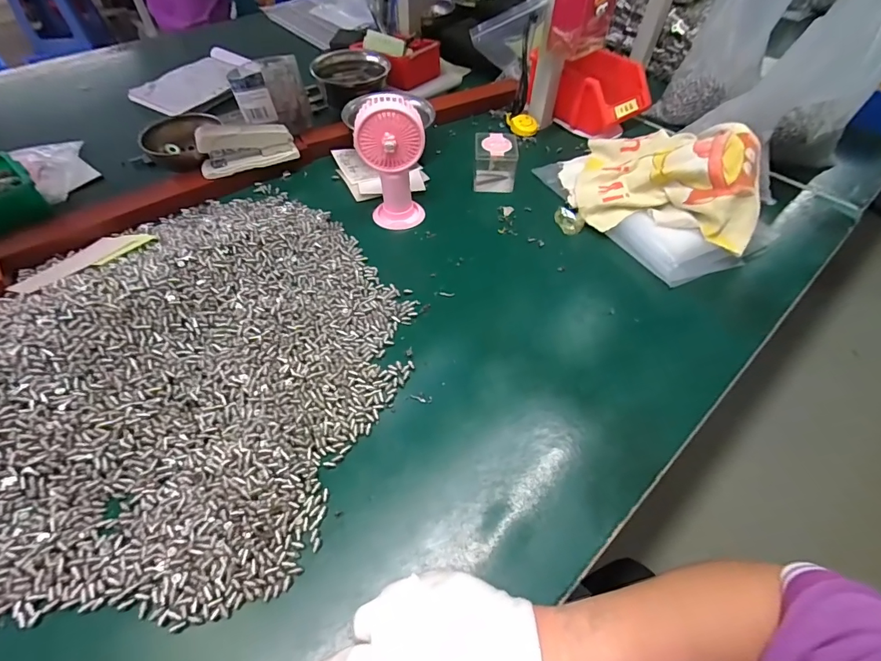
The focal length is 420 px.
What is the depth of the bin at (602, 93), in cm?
66.0
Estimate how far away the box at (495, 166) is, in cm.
58.0
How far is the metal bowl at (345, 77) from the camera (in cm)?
70.4
